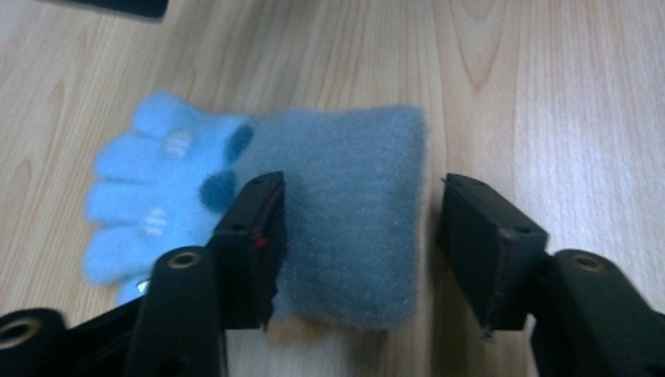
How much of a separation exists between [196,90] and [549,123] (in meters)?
0.147

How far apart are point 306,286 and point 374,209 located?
0.023m

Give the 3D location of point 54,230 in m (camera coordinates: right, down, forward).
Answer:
(-0.129, 0.019, 0.157)

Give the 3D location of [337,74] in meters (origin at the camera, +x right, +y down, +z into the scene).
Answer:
(0.002, -0.047, 0.141)

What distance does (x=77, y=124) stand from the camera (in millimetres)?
179

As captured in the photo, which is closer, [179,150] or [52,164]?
[179,150]

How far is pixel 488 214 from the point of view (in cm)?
7.3

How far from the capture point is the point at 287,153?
9.1 centimetres

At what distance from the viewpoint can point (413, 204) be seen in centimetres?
8.1

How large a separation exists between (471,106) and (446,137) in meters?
0.015

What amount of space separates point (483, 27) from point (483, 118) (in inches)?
1.58

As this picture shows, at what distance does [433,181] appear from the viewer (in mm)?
115

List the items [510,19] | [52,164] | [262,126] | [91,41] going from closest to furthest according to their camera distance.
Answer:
[262,126] → [510,19] → [52,164] → [91,41]

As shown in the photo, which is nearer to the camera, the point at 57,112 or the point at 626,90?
the point at 626,90

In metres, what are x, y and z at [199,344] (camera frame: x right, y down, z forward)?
(-0.018, 0.021, 0.046)

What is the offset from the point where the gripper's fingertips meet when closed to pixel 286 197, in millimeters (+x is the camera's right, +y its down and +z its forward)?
(-21, -5, -27)

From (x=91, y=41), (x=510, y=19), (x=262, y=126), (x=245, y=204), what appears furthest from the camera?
(x=91, y=41)

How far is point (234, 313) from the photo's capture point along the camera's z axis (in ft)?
0.215

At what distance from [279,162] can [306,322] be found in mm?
55

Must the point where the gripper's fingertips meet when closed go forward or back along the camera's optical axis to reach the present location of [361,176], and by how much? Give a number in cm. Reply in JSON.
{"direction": "back", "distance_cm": 3.4}

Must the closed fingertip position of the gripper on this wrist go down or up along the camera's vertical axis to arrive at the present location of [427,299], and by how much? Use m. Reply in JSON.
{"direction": "down", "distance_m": 0.026}

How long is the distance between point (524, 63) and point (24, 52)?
28.8cm

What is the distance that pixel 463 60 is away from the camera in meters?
0.127

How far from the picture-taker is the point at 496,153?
0.369 feet

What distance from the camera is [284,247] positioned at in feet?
0.262

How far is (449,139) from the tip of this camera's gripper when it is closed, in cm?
4.0

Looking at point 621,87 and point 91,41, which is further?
point 91,41
